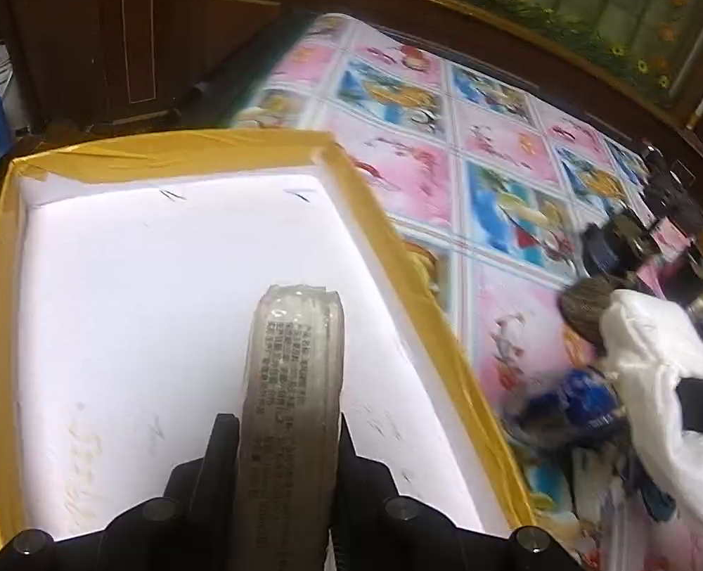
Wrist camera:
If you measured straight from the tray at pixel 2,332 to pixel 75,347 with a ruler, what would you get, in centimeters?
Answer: approx. 4.3 centimeters
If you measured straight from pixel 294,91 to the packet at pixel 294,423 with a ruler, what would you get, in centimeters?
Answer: approx. 40.1 centimeters
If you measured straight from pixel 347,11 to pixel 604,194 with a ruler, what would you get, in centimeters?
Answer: approx. 102.3 centimeters
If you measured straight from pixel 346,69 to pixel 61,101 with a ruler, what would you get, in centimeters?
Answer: approx. 140.7 centimeters
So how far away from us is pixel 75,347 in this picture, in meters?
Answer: approx. 0.196 meters
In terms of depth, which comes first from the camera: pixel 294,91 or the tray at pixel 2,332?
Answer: the tray at pixel 2,332
